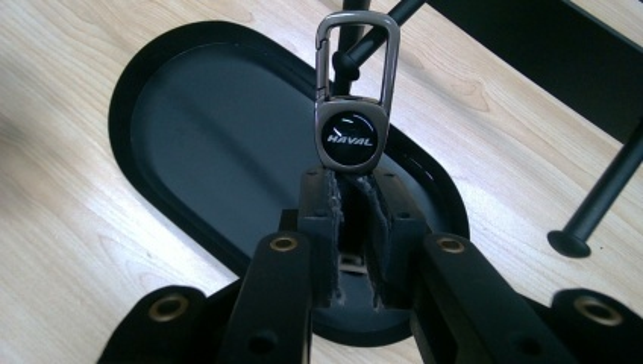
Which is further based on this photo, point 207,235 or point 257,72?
point 257,72

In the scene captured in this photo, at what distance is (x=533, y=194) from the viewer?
0.891 feet

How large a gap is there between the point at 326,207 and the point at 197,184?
0.210 meters

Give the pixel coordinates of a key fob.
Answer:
(349, 137)

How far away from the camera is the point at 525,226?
26.7 cm

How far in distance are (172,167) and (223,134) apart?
0.163 ft

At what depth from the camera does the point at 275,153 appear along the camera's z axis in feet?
0.883

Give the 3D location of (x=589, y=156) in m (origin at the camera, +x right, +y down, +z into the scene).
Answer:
(0.227, -0.021, 0.277)

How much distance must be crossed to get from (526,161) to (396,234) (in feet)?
0.836

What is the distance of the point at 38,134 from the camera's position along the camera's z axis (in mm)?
273

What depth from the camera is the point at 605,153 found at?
0.913 feet

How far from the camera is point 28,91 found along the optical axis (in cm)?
27.8

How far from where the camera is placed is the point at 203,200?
264 mm

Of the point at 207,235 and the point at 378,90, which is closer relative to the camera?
the point at 207,235

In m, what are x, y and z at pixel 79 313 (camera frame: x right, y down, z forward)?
(-0.186, 0.102, 0.252)

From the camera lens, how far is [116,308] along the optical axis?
0.253 metres

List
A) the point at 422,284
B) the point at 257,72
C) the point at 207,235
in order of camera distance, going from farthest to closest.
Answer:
the point at 257,72
the point at 207,235
the point at 422,284

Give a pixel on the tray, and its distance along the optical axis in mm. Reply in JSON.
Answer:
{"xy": [190, 114], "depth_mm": 274}

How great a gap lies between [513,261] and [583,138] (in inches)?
4.87
